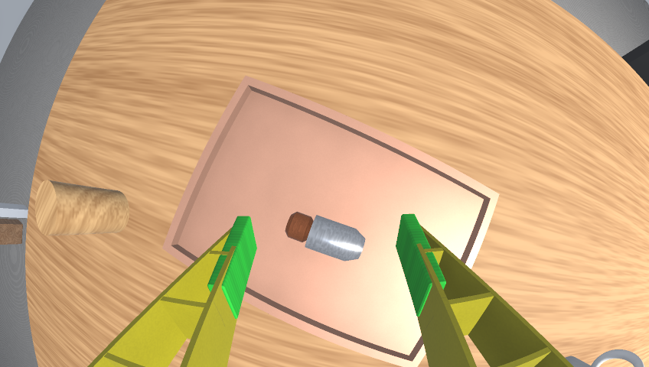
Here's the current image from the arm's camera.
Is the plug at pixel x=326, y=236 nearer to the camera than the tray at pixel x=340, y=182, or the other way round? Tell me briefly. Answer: Pretty sure it's the plug.
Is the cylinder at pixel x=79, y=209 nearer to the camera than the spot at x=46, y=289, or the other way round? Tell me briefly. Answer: Pretty sure it's the cylinder at pixel x=79, y=209.
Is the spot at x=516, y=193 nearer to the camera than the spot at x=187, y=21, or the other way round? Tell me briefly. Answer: Pretty sure it's the spot at x=516, y=193.
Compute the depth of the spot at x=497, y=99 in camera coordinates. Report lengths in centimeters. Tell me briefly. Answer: Estimated at 17.4 centimetres.
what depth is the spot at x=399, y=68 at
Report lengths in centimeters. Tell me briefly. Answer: About 17.9 centimetres from the camera.
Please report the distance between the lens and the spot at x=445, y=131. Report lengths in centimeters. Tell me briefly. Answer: Roughly 17.2 centimetres from the viewpoint.
